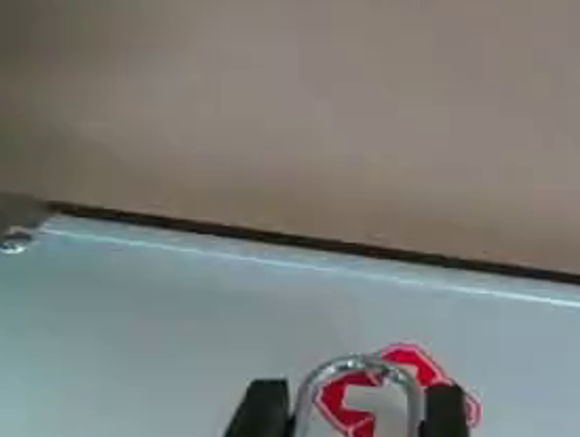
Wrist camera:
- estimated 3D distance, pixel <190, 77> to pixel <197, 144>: 20 millimeters
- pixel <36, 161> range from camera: 245 millimeters
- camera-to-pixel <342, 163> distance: 219 millimeters
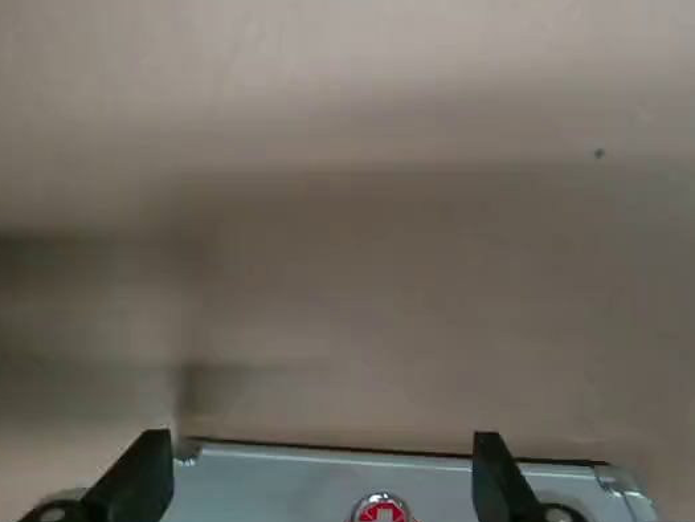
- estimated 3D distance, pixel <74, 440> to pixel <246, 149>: 214 millimeters
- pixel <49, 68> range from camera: 225 millimeters
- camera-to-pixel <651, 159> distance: 203 millimeters
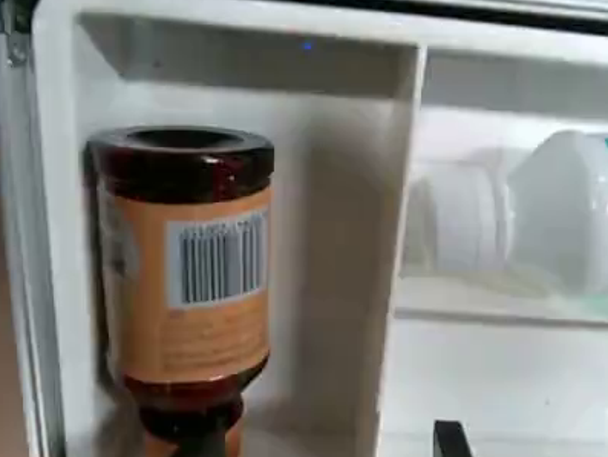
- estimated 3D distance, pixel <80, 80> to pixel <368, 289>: 101 millimeters
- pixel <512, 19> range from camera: 133 millimeters
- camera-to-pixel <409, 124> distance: 143 millimeters
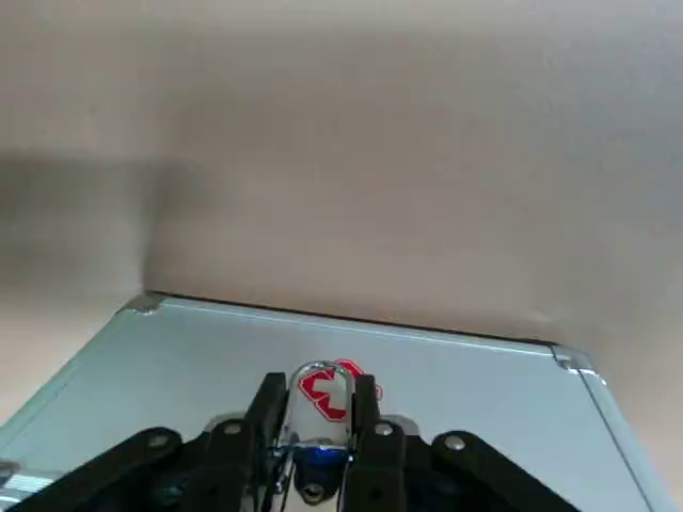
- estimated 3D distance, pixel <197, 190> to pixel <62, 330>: 146 millimeters
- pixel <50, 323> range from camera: 261 millimeters
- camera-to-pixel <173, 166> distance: 198 millimeters
